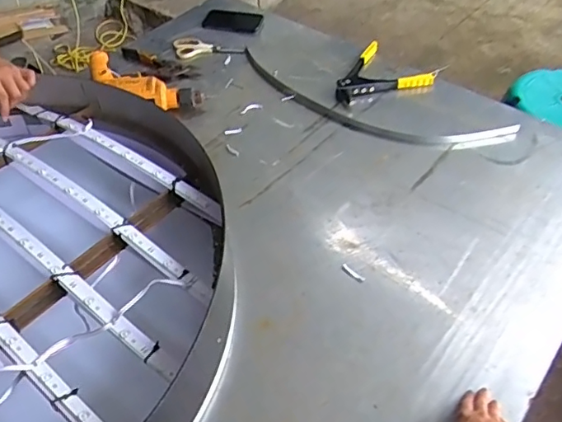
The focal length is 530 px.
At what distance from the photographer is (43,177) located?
0.922 meters

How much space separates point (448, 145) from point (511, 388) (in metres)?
0.585

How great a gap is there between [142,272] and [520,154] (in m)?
0.831

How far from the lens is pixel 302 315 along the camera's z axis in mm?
862

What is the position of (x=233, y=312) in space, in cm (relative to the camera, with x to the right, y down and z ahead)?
(-7.7, 16.5, 86.0)

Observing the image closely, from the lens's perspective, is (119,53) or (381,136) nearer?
(381,136)

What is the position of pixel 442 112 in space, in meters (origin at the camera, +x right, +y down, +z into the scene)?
(0.385, -0.235, 1.265)

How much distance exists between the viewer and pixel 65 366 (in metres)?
0.826

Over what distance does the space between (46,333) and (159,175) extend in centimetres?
31.7

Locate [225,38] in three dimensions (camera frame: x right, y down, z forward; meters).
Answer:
(-0.159, -0.495, 1.517)

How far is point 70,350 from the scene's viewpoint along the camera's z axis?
83.5 centimetres

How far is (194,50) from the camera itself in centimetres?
145.4

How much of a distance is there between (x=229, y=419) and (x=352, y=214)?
46.2cm

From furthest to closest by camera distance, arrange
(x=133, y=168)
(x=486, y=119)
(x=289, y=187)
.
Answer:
(x=486, y=119) → (x=289, y=187) → (x=133, y=168)

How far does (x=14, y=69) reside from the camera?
3.384 feet

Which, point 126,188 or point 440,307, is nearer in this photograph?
point 440,307

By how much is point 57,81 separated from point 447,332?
0.904 metres

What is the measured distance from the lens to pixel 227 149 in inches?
45.84

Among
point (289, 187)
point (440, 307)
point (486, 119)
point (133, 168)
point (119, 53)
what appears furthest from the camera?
point (119, 53)

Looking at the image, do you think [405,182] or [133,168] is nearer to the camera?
[133,168]

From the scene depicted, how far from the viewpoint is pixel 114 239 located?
859 millimetres

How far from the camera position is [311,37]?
1562 mm

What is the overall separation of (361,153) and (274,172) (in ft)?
0.648
